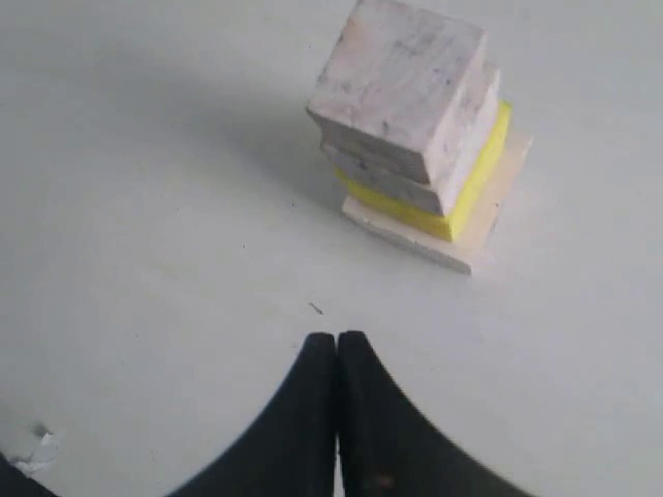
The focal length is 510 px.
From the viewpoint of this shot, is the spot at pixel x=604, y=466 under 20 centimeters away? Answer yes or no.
no
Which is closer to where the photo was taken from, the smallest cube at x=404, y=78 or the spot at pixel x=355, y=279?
smallest cube at x=404, y=78
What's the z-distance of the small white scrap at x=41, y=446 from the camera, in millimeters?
417
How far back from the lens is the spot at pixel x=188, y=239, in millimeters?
413
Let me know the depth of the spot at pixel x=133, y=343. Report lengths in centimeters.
41.1
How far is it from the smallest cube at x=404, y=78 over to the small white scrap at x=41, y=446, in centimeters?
43.5
